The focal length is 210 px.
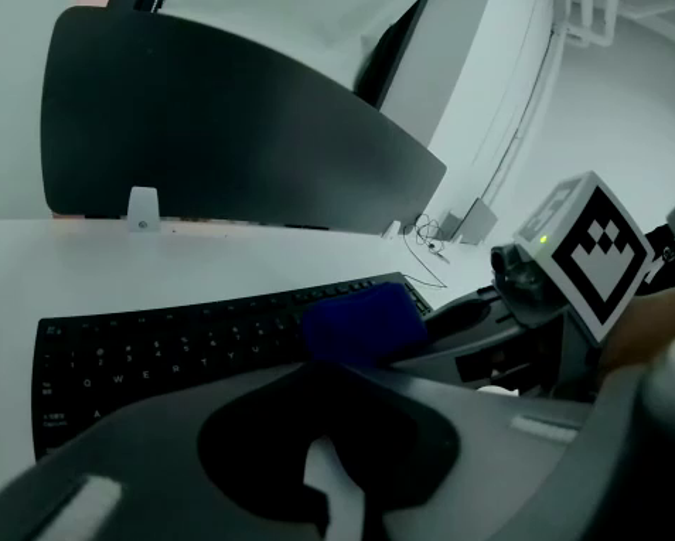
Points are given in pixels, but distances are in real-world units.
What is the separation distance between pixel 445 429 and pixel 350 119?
0.373 metres

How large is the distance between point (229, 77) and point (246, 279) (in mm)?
239

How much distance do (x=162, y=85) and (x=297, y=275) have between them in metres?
0.282

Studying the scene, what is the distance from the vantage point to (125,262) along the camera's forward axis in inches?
6.76

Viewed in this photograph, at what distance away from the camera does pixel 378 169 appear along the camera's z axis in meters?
0.404

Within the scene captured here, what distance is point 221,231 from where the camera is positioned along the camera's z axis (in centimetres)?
29.3

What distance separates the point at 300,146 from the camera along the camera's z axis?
28.3 cm

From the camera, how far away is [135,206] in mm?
191

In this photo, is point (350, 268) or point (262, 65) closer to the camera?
point (262, 65)

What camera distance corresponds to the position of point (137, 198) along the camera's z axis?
19.0 cm

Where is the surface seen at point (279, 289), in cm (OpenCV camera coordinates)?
(-7.1, 2.4, 25.5)

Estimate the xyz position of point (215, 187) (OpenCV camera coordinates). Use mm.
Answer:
(-163, -111, 251)

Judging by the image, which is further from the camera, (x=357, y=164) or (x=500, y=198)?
(x=500, y=198)

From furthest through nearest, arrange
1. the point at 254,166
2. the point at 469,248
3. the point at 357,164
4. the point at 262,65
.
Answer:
1. the point at 469,248
2. the point at 357,164
3. the point at 254,166
4. the point at 262,65

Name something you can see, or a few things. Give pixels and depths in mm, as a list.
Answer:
- keys (184, 344): 125 mm
- cloth (360, 323): 151 mm

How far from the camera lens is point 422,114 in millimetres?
549

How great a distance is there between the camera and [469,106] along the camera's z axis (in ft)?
1.853

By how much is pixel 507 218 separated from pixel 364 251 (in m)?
1.498
